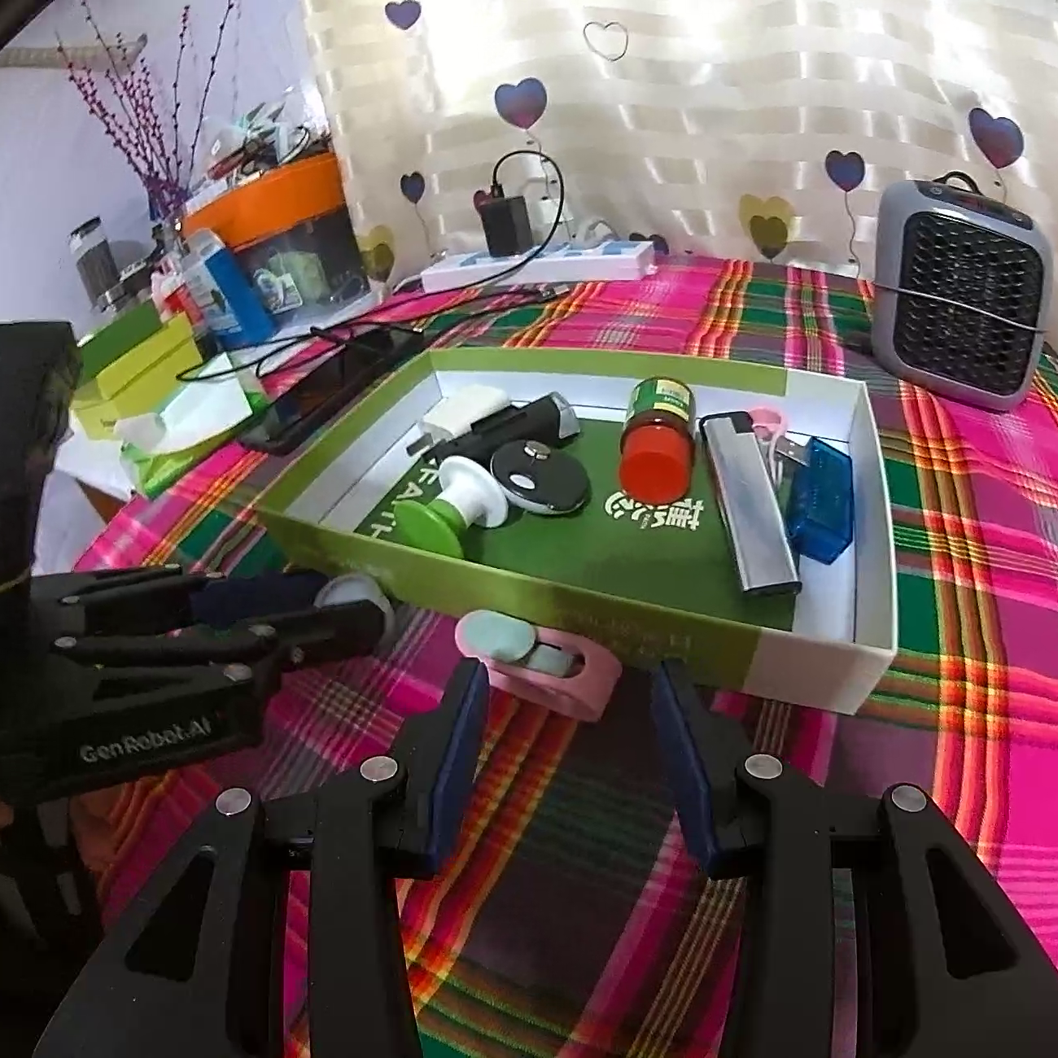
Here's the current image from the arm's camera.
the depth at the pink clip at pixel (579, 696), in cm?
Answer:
13.4 cm
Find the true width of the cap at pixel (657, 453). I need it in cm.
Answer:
2.6 cm
